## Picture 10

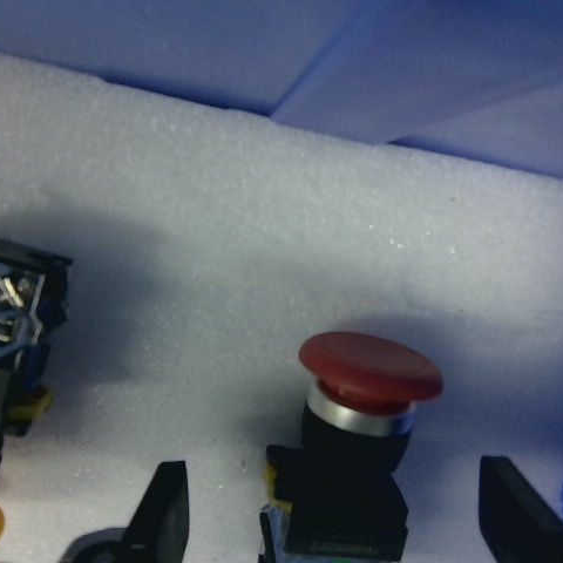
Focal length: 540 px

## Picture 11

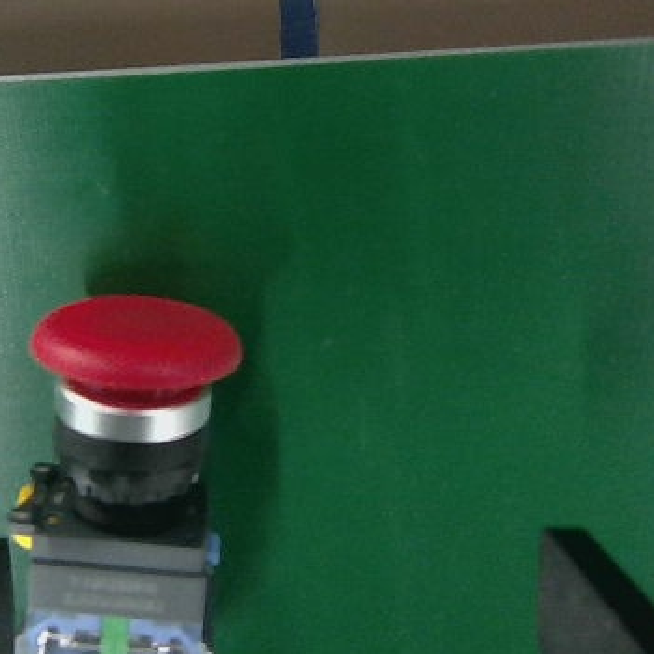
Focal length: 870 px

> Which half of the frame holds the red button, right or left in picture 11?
Left
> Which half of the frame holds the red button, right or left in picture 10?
Right
